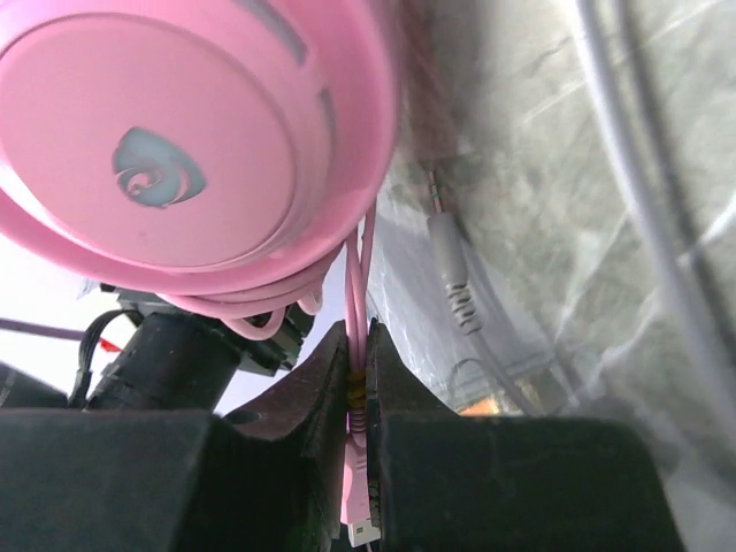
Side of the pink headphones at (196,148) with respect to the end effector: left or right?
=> left
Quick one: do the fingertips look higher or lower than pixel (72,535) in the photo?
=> higher
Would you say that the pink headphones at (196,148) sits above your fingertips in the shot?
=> yes
